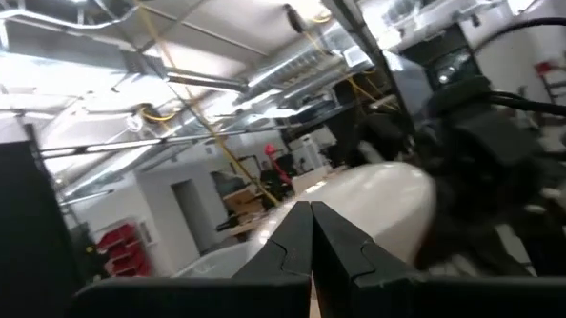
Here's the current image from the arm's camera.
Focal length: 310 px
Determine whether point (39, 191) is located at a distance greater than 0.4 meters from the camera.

yes

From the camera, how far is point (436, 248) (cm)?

Looks like 23.3 centimeters.

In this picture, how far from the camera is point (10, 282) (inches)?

Around 31.4 inches.

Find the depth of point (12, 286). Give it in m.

Roughly 0.798 meters.

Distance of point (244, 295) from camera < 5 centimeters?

yes

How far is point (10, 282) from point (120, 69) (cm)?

The distance is about 219.5 centimeters.

